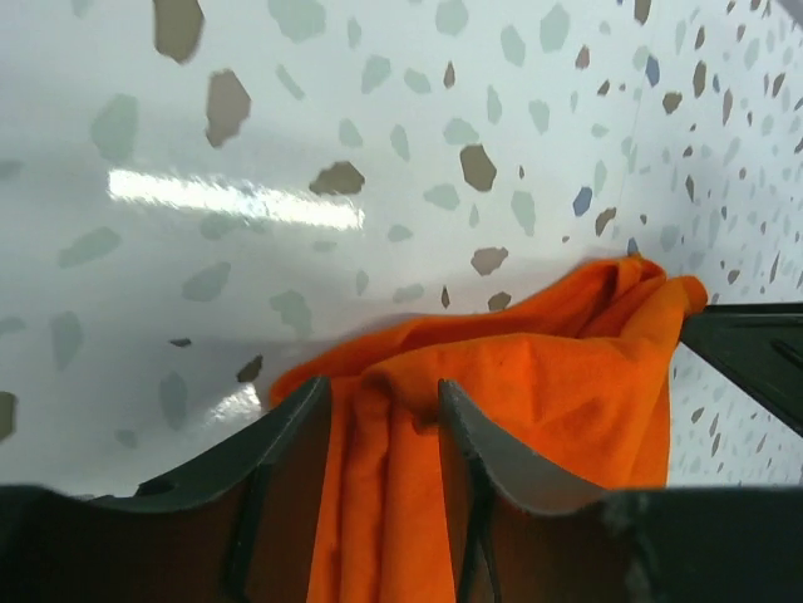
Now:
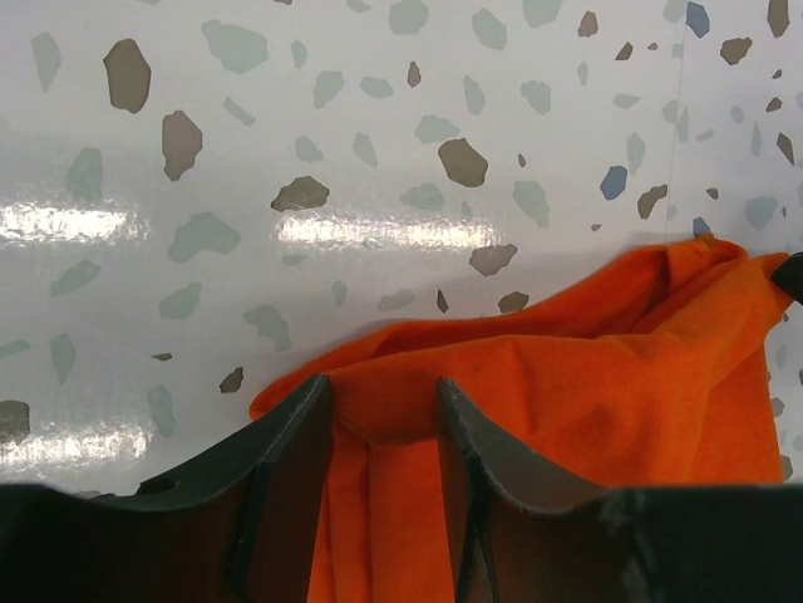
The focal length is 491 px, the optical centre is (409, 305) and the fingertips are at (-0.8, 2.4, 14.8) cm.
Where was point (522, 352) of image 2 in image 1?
[536, 349]
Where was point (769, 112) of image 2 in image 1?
[684, 157]
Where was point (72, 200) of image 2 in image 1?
[97, 155]
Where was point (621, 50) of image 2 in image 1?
[602, 86]
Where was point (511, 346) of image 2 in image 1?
[527, 343]
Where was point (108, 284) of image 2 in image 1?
[129, 257]
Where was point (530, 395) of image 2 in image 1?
[538, 387]
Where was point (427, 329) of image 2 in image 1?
[436, 324]
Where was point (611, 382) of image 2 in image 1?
[607, 378]
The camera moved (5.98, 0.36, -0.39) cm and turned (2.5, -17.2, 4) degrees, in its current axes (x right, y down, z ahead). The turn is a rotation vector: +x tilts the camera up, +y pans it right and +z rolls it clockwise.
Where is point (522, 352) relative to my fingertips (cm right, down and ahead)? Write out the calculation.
In image 1: (536, 349)
Lens distortion: small
Corrected for the turn = (536, 349) rotated by (-2.5, 17.2, -4) degrees = (718, 363)
Disparity in x = 718 - 522 = 196 px
Pixels from centre = 718 - 409 = 309 px
Depth = (focal length * move right - pixels from centre * move ahead) / disparity = (491 * 5.98 - 309 * (-0.39)) / 196 = (2936.18 - (-120.51)) / 196 = 3056.69 / 196 = 15.6 cm
Right of the camera = (x - centre x) * depth / focal length = (522 - 409) * 15.6 / 491 = 3.6 cm
Down from the camera = (y - centre y) * depth / focal length = (352 - 305) * 15.6 / 491 = 1.5 cm
Offset = (right, down, depth) - fingertips = (3.6, 1.5, 15.6) - (-0.8, 2.4, 14.8) = (4.4, -0.9, 0.8) cm
Between the fingers? maybe
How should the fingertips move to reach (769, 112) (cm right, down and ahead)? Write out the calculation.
In image 1: (684, 157)
Lens distortion: small
Corrected for the turn = (684, 157) rotated by (-2.5, 17.2, -4) degrees = (904, 116)
Disparity in x = 904 - 769 = 135 px
Pixels from centre = 904 - 409 = 495 px
Depth = (focal length * move right - pixels from centre * move ahead) / disparity = (491 * 5.98 - 495 * (-0.39)) / 135 = (2936.18 - (-193.05)) / 135 = 3129.23 / 135 = 23.2 cm
Right of the camera ≈ 17.3 cm
Down from the camera ≈ -9.3 cm
Offset = (right, down, depth) - fingertips = (17.3, -9.3, 23.2) - (-0.8, 2.4, 14.8) = (18.1, -11.7, 8.4) cm
Between the fingers? no
